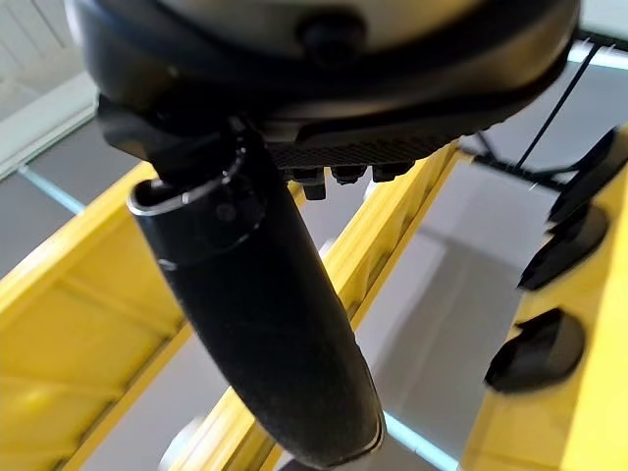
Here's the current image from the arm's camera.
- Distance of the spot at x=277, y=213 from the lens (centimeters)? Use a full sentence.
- The spot at x=277, y=213 has a depth from the camera of 6.0 cm.
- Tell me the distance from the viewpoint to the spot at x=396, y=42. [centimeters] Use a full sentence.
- The camera sees the spot at x=396, y=42 at a depth of 4.5 cm.
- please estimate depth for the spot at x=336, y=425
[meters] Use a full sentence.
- The z-distance from the camera to the spot at x=336, y=425 is 0.081 m.
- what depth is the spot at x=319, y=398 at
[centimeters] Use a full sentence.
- The spot at x=319, y=398 is at a depth of 7.5 cm.
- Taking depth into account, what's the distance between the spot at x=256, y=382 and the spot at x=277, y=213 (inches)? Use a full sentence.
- The distance separating the spot at x=256, y=382 and the spot at x=277, y=213 is roughly 1.6 in.
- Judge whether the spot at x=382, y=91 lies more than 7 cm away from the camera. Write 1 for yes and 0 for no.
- 0
